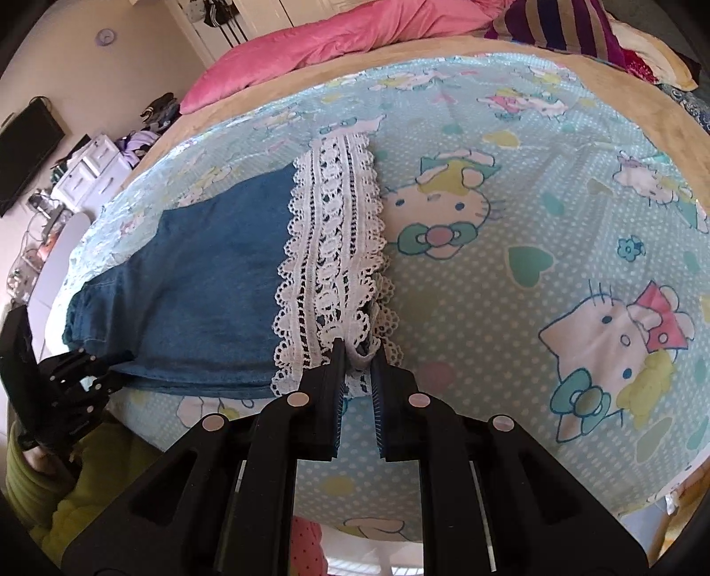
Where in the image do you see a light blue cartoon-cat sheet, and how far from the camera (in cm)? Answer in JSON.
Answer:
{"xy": [510, 265], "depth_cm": 13.2}

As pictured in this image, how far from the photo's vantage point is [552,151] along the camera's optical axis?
16.8 cm

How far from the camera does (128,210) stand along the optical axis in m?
0.491

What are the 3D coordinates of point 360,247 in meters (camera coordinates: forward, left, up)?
(0.159, -0.003, 0.020)

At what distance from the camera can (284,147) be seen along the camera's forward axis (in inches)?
12.27

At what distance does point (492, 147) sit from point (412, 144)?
0.240 feet

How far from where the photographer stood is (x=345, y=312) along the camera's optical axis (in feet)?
0.445

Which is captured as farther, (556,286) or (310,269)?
(310,269)

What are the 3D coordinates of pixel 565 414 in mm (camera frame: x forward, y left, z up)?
(84, -94, -59)

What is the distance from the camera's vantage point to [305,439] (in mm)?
64

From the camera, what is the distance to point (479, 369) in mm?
112

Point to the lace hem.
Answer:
(333, 247)

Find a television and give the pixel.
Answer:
(26, 150)

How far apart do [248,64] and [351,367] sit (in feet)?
3.760

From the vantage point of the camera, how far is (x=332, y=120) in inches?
12.26

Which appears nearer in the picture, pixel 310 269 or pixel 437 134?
pixel 310 269

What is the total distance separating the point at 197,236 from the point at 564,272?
0.307 metres

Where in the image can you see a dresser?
(89, 168)

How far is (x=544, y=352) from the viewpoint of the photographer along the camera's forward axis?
0.336ft

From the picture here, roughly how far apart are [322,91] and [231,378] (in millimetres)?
472

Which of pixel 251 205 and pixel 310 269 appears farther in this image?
pixel 251 205
